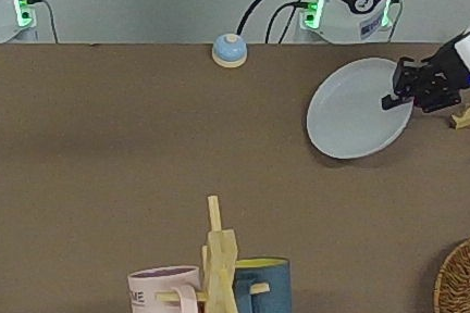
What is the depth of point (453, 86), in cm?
97.1
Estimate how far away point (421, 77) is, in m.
1.000
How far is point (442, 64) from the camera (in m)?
0.966
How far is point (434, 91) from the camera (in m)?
1.019
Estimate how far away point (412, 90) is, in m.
1.023
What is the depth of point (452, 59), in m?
0.954
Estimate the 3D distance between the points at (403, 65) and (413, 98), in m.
0.077
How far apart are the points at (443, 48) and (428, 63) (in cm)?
3.1
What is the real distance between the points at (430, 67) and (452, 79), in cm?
3.7
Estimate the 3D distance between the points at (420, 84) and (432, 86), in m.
0.019
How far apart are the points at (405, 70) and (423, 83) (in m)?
0.041
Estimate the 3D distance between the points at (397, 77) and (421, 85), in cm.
3.9
